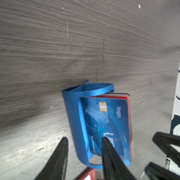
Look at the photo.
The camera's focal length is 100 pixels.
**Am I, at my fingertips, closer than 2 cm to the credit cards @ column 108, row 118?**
no

